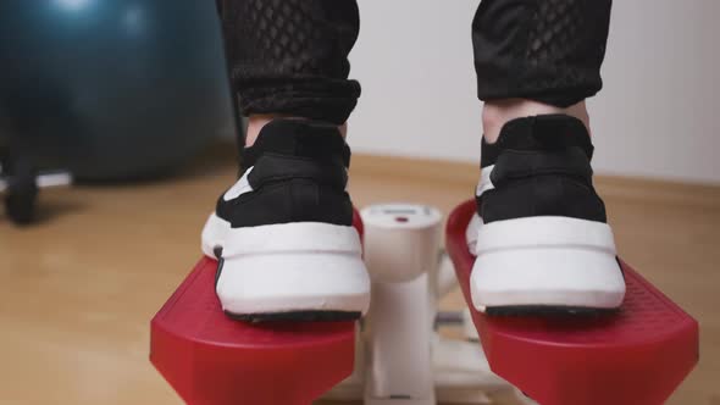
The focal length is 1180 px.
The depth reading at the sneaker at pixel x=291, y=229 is 0.67m.
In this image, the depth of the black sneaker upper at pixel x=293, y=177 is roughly 0.69m.
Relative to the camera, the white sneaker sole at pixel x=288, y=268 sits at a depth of 0.65m.
